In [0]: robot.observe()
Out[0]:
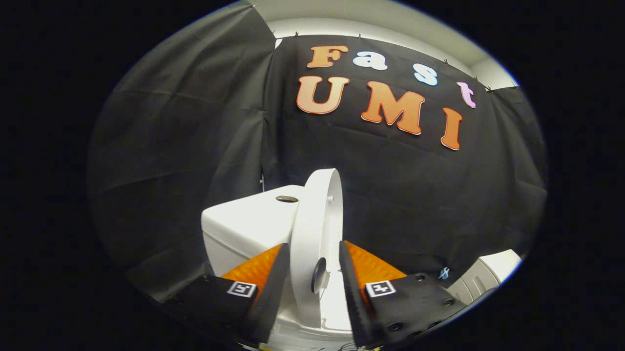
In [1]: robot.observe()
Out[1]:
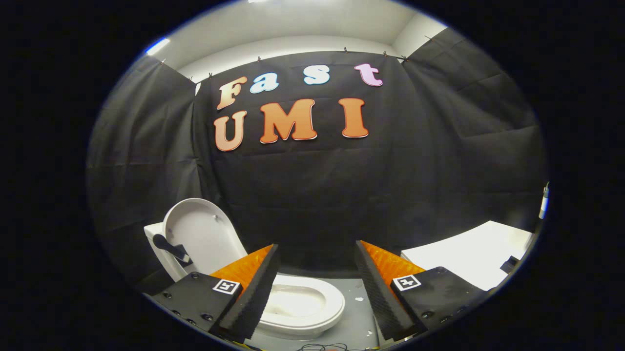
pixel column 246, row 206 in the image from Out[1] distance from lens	113.9cm
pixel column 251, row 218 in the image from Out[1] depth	114.5cm
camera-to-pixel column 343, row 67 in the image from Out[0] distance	86.3cm
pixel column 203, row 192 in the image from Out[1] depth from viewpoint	111.2cm
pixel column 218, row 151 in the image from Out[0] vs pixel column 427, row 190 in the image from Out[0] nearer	pixel column 218, row 151 in the image from Out[0]
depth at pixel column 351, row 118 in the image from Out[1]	99.8cm
